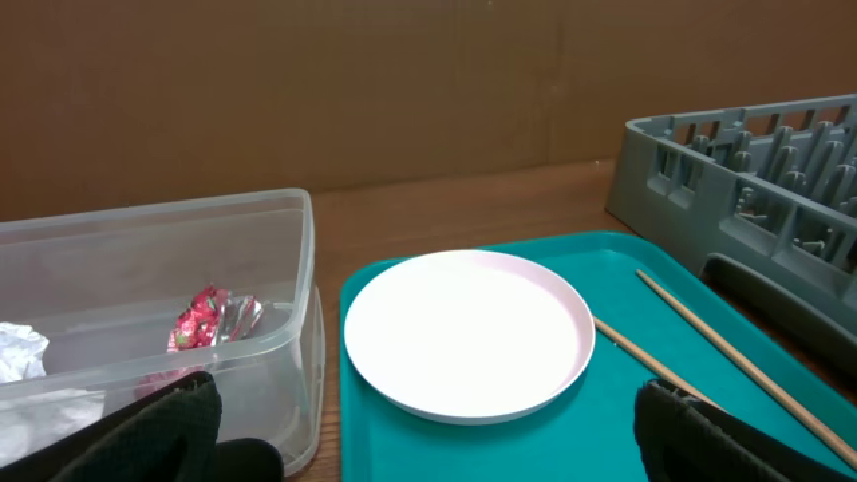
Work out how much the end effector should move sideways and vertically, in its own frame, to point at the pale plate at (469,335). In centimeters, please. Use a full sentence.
The sideways and vertical offset from the gripper's axis to the pale plate at (469,335) is 3.1 cm to the right and 14.1 cm down.
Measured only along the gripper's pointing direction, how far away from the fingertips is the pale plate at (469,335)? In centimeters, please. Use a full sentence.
To be level with the pale plate at (469,335), the gripper must still advance 20.1 cm.
